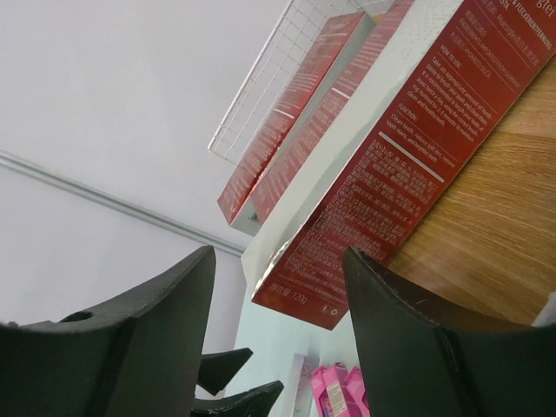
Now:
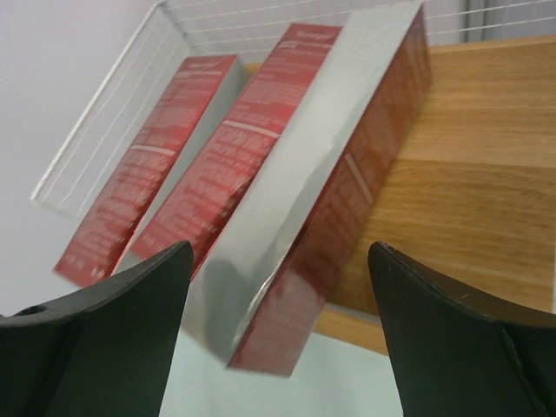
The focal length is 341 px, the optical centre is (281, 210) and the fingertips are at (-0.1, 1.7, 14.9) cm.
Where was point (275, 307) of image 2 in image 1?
[301, 265]
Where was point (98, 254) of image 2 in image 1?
[236, 195]
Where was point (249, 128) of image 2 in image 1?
[344, 95]
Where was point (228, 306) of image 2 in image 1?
[266, 255]
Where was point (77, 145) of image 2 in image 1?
[237, 109]
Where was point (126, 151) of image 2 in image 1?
[271, 111]
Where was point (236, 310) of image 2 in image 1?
[267, 260]
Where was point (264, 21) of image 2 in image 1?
out of view
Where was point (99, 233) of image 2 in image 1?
[239, 179]
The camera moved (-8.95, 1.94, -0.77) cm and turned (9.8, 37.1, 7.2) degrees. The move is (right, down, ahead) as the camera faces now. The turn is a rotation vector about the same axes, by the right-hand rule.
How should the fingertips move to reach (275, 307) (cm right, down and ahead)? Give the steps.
Match in image 1: (301, 265)
Lens distortion: small
Corrected for the turn = (301, 265) rotated by (-9.8, -37.1, -7.2) degrees = (62, 360)
Parallax in x = 62 - 275 = -213 px
Pixels from centre = 62 - 281 = -219 px
Depth = (focal length * move right - pixels from centre * move ahead) / parallax = (341 * (-8.95) - (-219) * (-0.77)) / (-213) = (-3051.95 - 168.63) / (-213) = -3220.58 / (-213) = 15.1 cm
Right of the camera = (x - centre x) * depth / focal length = (275 - 281) * 15.1 / 341 = -0.3 cm
Down from the camera = (y - centre y) * depth / focal length = (307 - 210) * 15.1 / 341 = 4.3 cm
From the fingertips = (right, down, depth) - fingertips = (-0.3, 4.3, 15.1) - (-0.1, 1.7, 14.9) = (-0.2, 2.6, 0.2) cm
Would closing now pinch that exact spot? maybe
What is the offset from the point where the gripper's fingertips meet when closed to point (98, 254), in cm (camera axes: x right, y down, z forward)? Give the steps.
Match in image 1: (236, 195)
Lens distortion: small
Corrected for the turn = (236, 195) rotated by (-9.8, -37.1, -7.2) degrees = (-56, 288)
Parallax in x = -56 - 98 = -154 px
Pixels from centre = -56 - 281 = -337 px
Depth = (focal length * move right - pixels from centre * move ahead) / parallax = (341 * (-8.95) - (-337) * (-0.77)) / (-154) = (-3051.95 - 259.49) / (-154) = -3311.44 / (-154) = 21.5 cm
Right of the camera ≈ -11.7 cm
Down from the camera ≈ 2.8 cm
From the fingertips = (right, down, depth) - fingertips = (-11.7, 2.8, 21.5) - (-0.1, 1.7, 14.9) = (-11.6, 1.1, 6.6) cm
Would closing now pinch that exact spot? no
